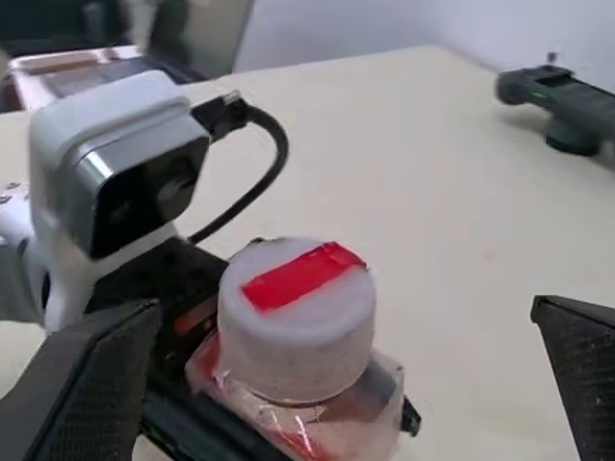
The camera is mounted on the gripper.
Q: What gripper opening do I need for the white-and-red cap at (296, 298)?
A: Maybe 3.6 cm.
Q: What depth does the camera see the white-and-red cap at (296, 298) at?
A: About 12.8 cm from the camera.
